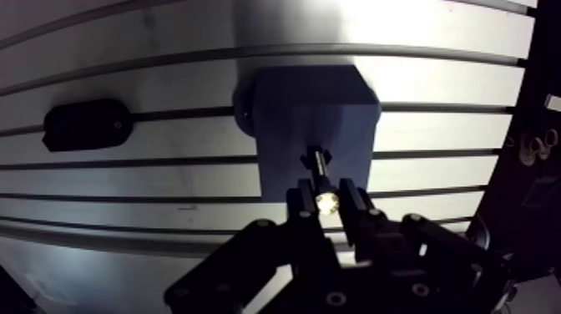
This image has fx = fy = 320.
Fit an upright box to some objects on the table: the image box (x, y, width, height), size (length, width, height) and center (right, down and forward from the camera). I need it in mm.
- black plastic part: [43, 99, 91, 53]; [98, 40, 26]; [-179, -29, 253] mm

